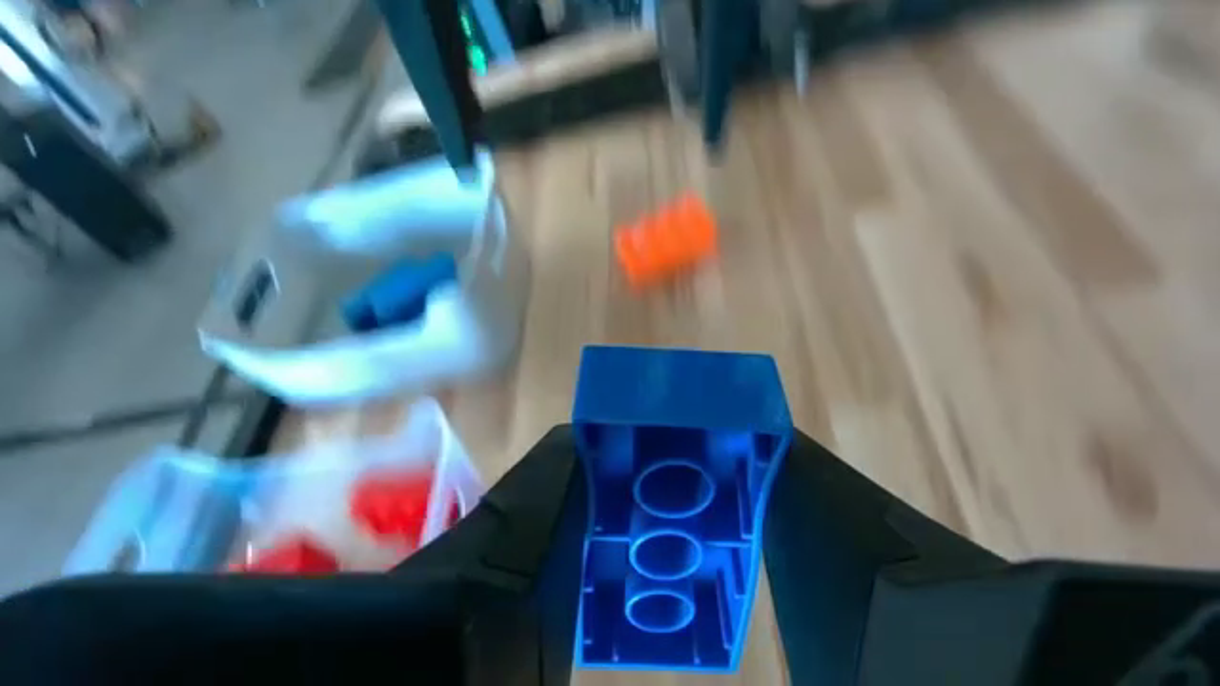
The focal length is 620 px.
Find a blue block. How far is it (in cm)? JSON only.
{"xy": [679, 410], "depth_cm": 9.3}
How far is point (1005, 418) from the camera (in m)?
0.282
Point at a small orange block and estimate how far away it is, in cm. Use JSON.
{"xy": [668, 241], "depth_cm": 40.2}
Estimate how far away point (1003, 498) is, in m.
0.261
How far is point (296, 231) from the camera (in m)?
0.459
